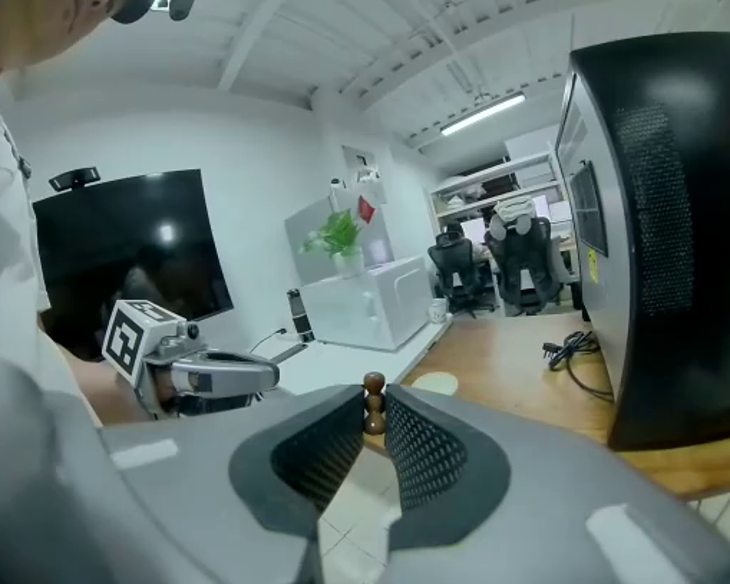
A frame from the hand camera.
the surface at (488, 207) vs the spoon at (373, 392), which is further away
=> the surface at (488, 207)
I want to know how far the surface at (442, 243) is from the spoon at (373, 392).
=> 250.3 centimetres
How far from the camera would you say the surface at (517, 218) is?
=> 126.2 centimetres
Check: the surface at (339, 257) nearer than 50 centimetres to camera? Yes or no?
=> no
